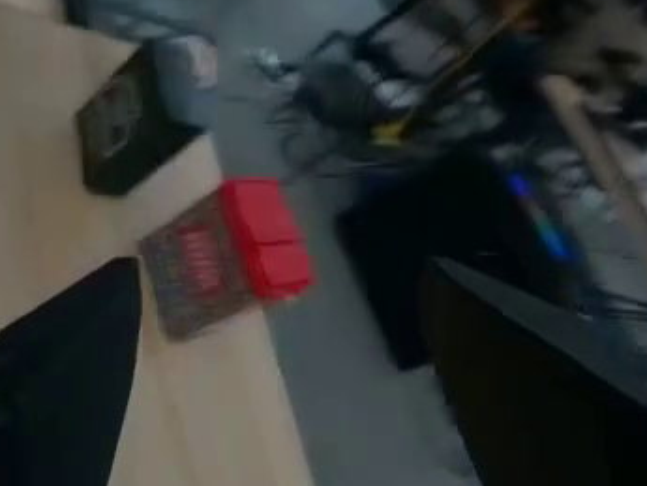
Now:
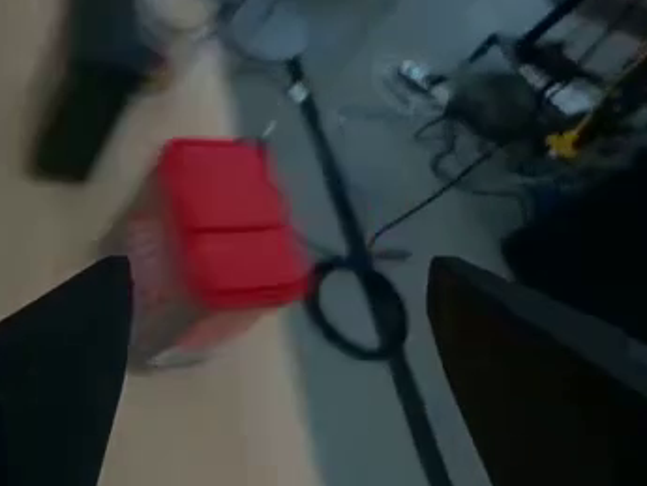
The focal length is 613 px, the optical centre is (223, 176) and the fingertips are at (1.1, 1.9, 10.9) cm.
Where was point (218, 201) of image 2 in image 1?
[264, 223]
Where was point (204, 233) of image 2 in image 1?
[259, 245]
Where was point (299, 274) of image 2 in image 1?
[309, 272]
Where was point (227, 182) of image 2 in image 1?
[266, 209]
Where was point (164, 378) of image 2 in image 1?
[193, 345]
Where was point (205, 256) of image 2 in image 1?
[261, 261]
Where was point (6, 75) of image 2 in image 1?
[51, 105]
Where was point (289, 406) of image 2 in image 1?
[269, 361]
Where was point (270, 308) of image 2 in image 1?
[290, 296]
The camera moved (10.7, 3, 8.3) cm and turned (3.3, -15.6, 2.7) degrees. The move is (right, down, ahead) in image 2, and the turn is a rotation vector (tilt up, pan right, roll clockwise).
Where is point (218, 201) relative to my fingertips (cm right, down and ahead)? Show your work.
Same point in image 1: (264, 223)
Lens distortion: small
Without the rotation = (264, 223) rotated by (-3.3, 15.6, -2.7) degrees = (443, 257)
Disparity in x = 443 − 218 = 225 px
Pixels from centre = 443 − 223 = 220 px
Depth = (focal length × move right − pixels from centre × move ahead) / disparity = (613 × 10.7 − 220 × 8.3) / 225 = (6559.1 − 1826) / 225 = 4733.1 / 225 = 21.0 cm
Right of the camera = (x − centre x) × depth / focal length = (218 − 223) × 21.0 / 613 = -0.2 cm
Down from the camera = (y − centre y) × depth / focal length = (201 − 176) × 21.0 / 613 = 0.9 cm
Offset = (right, down, depth) − fingertips = (-0.2, 0.9, 21.0) − (1.1, 1.9, 10.9) = (-1.3, -1.0, 10.1) cm
Between the fingers? no
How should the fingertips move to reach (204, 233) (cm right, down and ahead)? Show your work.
Same point in image 1: (259, 245)
Lens distortion: small
Without the rotation = (259, 245) rotated by (-3.3, 15.6, -2.7) degrees = (439, 280)
Disparity in x = 439 − 204 = 235 px
Pixels from centre = 439 − 223 = 216 px
Depth = (focal length × move right − pixels from centre × move ahead) / disparity = (613 × 10.7 − 216 × 8.3) / 235 = (6559.1 − 1792.8) / 235 = 4766.3 / 235 = 20.3 cm
Right of the camera = (x − centre x) × depth / focal length = (204 − 223) × 20.3 / 613 = -0.6 cm
Down from the camera = (y − centre y) × depth / focal length = (233 − 176) × 20.3 / 613 = 1.9 cm
Offset = (right, down, depth) − fingertips = (-0.6, 1.9, 20.3) − (1.1, 1.9, 10.9) = (-1.7, 0.0, 9.4) cm
Between the fingers? no
